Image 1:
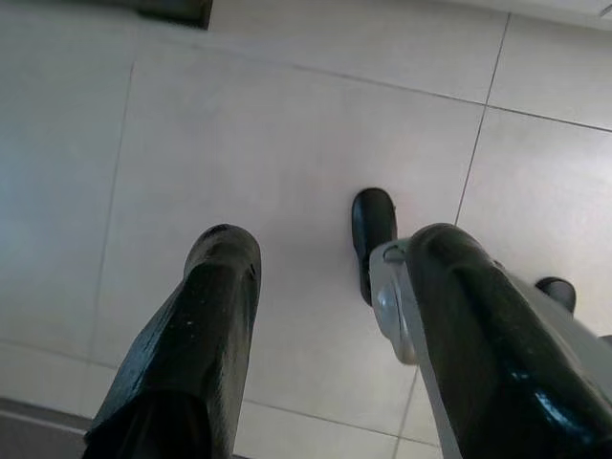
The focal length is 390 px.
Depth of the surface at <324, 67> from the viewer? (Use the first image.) 61.5 cm
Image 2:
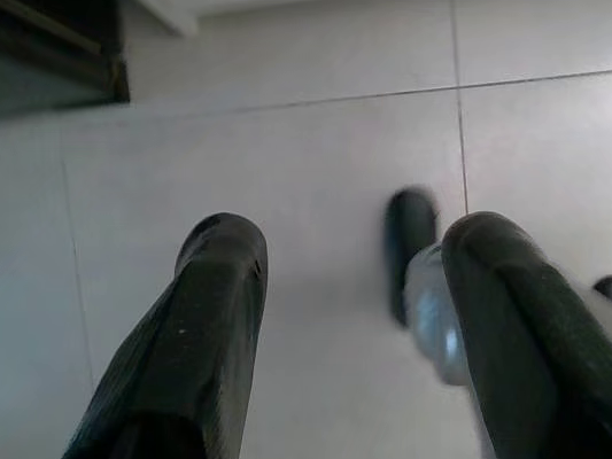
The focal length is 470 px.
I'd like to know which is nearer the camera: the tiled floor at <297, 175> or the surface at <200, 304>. The surface at <200, 304>
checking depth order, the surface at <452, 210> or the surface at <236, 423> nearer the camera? The surface at <236, 423>
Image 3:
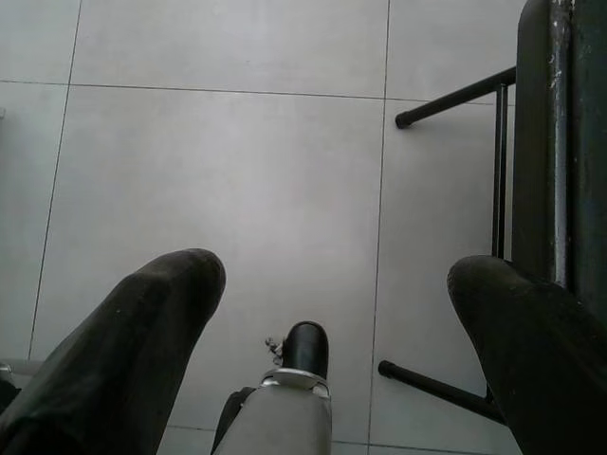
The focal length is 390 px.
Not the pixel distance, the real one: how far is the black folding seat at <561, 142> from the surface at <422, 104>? 43.9 cm
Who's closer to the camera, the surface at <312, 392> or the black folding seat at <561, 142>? The black folding seat at <561, 142>
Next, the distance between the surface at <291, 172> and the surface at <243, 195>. 9.2 cm
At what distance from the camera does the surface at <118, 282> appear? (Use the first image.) 67.4 cm
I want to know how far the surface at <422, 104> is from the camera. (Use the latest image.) 67.7 cm
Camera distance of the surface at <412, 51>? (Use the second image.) 61.3 cm
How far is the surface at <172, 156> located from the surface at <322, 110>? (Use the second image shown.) 21.8 cm
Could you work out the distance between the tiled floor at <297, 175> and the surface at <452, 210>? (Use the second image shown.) 21.5 cm
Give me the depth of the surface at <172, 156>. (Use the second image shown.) 65.9 cm
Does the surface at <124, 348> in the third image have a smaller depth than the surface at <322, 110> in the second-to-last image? Yes
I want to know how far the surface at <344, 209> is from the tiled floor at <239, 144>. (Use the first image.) 19.9 cm
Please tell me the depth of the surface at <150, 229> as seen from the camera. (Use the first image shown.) 65.7 cm
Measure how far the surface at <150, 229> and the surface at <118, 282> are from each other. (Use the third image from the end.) 11.4 cm
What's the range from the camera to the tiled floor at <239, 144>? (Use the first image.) 63.1 cm
